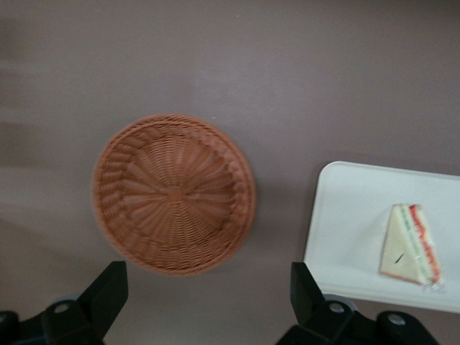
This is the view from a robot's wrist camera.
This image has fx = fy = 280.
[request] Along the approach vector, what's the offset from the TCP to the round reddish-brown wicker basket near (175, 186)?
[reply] Depth-wise, along the approach, the round reddish-brown wicker basket near (175, 186) lies in front of the fingers by 14.4 in.
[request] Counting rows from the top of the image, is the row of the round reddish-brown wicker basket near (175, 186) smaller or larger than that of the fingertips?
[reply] The row number is smaller for the round reddish-brown wicker basket near (175, 186).
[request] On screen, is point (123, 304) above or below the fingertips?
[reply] Point (123, 304) appears below the fingertips in the image.
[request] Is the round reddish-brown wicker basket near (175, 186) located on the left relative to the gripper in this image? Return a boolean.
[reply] true
